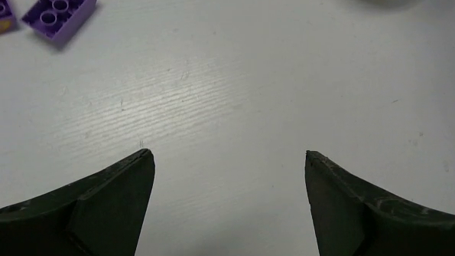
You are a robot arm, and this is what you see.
If you stood in front of the camera looking at it, would the purple lego near (66, 4) be on your right?
Yes
To centre the purple lego near (66, 4) in view, should the wrist camera pan left or right?
Left
